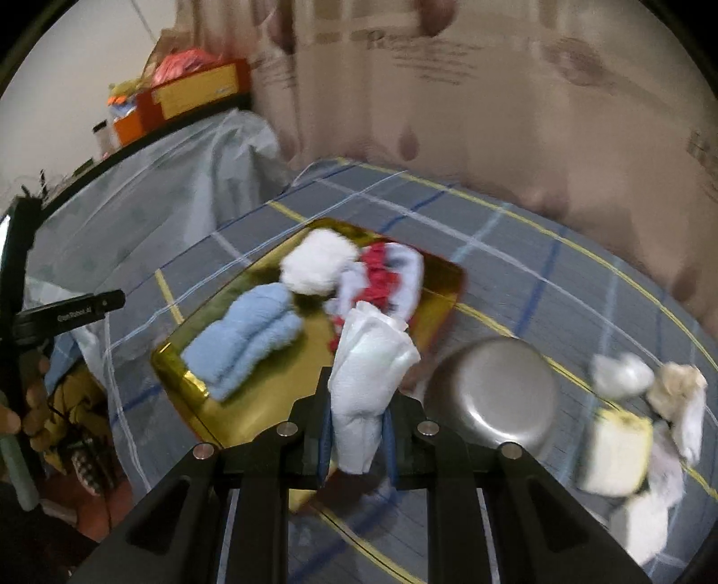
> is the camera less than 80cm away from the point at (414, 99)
Yes
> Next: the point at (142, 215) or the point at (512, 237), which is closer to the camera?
The point at (512, 237)
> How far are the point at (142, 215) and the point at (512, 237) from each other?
84.6cm
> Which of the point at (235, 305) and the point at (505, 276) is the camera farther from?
The point at (505, 276)
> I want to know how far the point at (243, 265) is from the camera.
32.1cm
